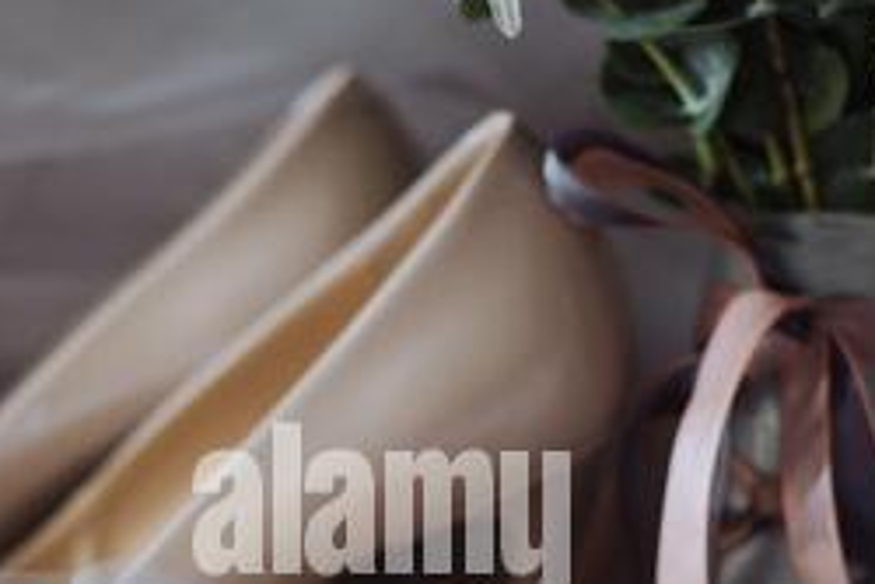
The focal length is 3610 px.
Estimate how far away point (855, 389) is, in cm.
72.2
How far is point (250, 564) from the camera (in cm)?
74.4
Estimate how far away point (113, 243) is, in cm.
88.6
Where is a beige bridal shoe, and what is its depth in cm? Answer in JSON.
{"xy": [379, 368], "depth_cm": 74.9}
